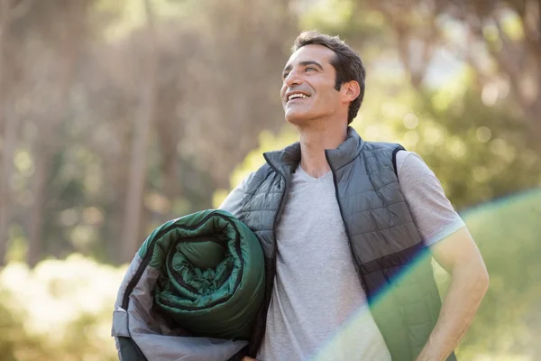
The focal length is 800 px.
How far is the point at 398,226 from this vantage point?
86.0 inches

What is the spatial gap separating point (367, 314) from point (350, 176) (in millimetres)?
399

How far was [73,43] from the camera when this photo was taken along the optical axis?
19.4 metres

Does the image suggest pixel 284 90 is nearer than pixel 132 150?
Yes

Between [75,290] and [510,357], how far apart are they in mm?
4876

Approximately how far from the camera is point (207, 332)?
7.60 ft

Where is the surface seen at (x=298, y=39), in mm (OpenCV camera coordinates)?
(93, -479, 2729)

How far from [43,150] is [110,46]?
358 centimetres

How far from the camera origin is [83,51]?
73.2 ft

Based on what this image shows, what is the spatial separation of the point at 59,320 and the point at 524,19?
8.83 meters

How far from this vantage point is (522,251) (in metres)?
7.27

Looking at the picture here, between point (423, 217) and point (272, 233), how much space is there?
17.8 inches

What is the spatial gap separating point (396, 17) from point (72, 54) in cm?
838

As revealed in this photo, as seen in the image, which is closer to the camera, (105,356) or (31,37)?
(105,356)

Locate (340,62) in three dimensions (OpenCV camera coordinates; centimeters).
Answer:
(23, -38, 261)

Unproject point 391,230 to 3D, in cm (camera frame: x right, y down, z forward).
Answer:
(33, 14, 218)

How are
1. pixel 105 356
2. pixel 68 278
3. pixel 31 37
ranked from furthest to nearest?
pixel 31 37 > pixel 68 278 > pixel 105 356

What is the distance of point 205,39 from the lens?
924 inches

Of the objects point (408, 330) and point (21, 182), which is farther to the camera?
point (21, 182)

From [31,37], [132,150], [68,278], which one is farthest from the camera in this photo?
[132,150]

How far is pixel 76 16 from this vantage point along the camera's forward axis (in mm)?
18609

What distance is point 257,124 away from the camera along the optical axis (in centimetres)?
2347

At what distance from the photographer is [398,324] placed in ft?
7.14
